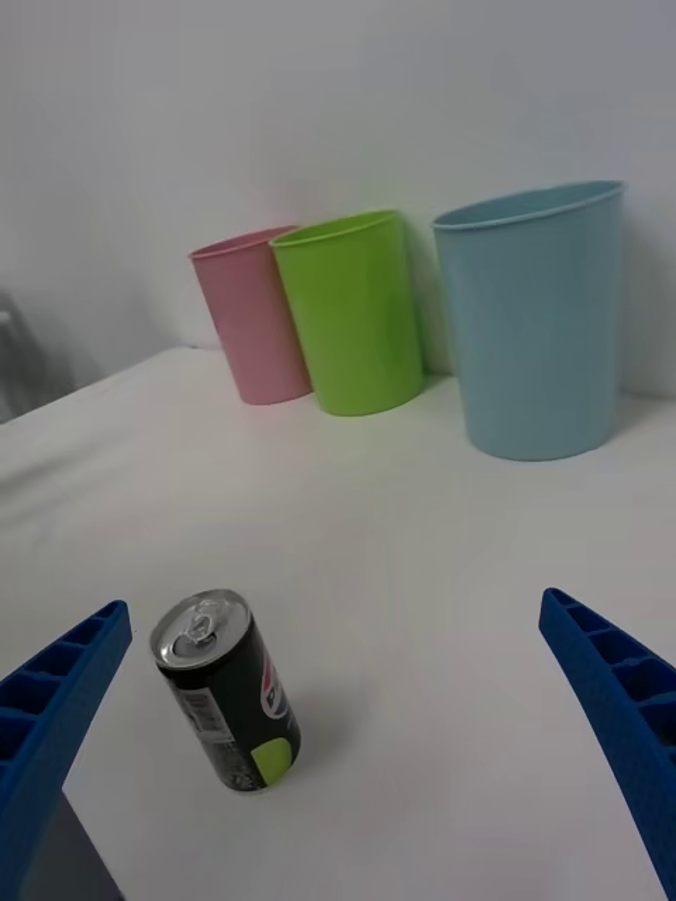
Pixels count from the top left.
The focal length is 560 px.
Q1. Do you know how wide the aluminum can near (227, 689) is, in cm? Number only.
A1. 5.0

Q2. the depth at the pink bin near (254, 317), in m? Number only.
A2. 0.734

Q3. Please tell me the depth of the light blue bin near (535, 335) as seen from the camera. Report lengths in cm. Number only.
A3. 46.1

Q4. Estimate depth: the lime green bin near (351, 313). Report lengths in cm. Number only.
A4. 63.5

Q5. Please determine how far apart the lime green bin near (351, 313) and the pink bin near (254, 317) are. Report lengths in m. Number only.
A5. 0.161

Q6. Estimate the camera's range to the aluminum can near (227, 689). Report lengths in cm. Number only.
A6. 26.4

